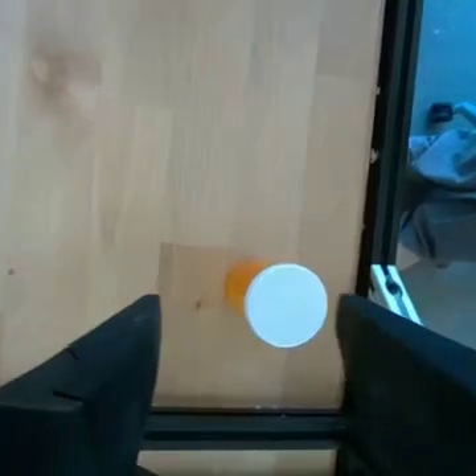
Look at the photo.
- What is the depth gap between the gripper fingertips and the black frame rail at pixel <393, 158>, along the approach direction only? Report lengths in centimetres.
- Around 22.1 cm to go.
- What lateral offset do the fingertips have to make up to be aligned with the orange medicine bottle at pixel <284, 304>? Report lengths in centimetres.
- Roughly 3.4 cm to the right for the orange medicine bottle at pixel <284, 304>.
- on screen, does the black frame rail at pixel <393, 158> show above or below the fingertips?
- The black frame rail at pixel <393, 158> appears above the fingertips in the image.
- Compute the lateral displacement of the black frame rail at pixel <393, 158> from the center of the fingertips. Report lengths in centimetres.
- 12.8 cm to the right, approximately.
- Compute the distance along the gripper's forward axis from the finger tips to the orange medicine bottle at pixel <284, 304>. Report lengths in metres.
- 0.113 m forward.
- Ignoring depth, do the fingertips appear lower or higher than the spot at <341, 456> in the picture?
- The fingertips are higher in the picture.
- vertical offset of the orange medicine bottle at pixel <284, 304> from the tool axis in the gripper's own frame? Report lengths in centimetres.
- The TCP, moving up or down in the end effector's frame to center on the orange medicine bottle at pixel <284, 304>, needs to go 5.7 cm down.
